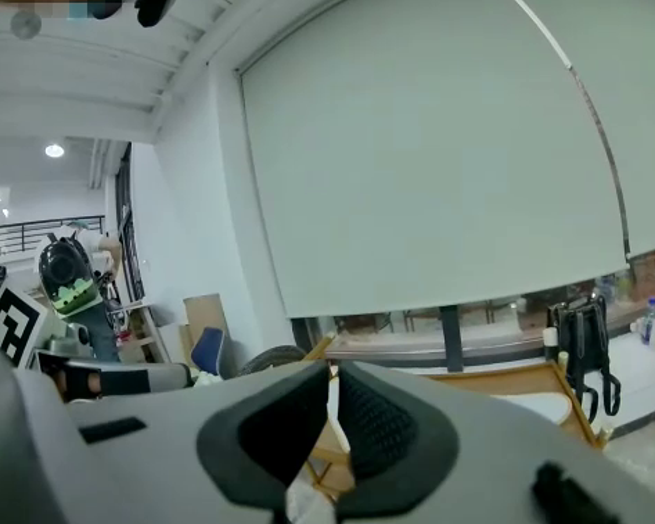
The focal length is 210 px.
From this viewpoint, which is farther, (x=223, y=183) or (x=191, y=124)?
(x=191, y=124)

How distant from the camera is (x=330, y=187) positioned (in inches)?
40.32

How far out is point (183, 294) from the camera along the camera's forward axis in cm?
164.5

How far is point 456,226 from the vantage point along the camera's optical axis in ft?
2.496

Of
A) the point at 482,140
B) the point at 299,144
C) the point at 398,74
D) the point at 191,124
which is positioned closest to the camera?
the point at 482,140

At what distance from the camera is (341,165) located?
0.978 metres

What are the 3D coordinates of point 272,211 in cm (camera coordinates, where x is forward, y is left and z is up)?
(123.8, 33.8, 30.8)

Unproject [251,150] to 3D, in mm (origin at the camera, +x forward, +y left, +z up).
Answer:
(1278, 518, 752)

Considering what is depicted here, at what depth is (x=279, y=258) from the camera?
1258 millimetres

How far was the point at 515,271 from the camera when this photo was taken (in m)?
0.657

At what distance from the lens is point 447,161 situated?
0.737 m

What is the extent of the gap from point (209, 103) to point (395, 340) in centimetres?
207.2

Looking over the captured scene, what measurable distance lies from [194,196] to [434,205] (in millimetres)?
1521

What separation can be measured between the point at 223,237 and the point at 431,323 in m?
1.352

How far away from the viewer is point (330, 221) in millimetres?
1049

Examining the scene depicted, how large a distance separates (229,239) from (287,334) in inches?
27.18

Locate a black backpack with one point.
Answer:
(582,355)

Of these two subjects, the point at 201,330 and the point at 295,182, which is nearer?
the point at 295,182
